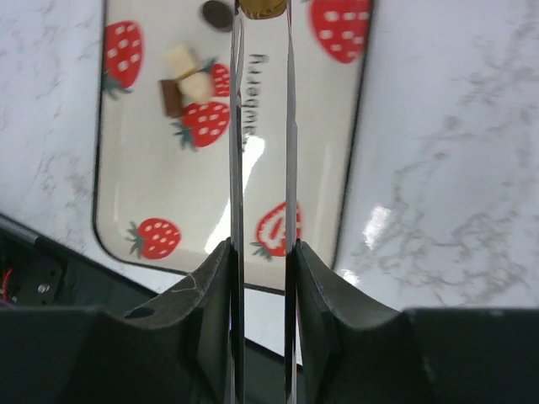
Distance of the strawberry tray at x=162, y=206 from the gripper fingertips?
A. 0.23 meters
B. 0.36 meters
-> A
